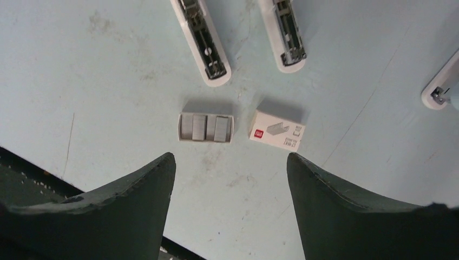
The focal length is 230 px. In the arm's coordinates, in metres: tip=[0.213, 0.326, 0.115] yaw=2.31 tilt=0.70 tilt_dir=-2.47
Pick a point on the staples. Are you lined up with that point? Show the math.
Staples: pixel (205, 127)
Where the gripper would land, going straight down: (226, 130)
Gap right in the picture ≈ -0.021 m
Gap up in the picture ≈ 0.003 m
Picture right, in the arm's axes = (cos(yaw), sin(yaw)) = (cos(2.31), sin(2.31)) = (-0.674, 0.739)
Picture up, in the arm's axes = (-sin(yaw), cos(yaw)) = (-0.739, -0.674)
Move = gap right × picture right + gap up × picture up = -0.021 × (-0.674, 0.739) + 0.003 × (-0.739, -0.674) = (0.012, -0.018) m
Target = tip + move = (0.213, 0.326) + (0.012, -0.018) = (0.225, 0.308) m
Length of the move = √(0.012² + (-0.018)²) = 0.022 m
Lined up (within 0.02 m)? 0.022 ≥ 0.02, so no
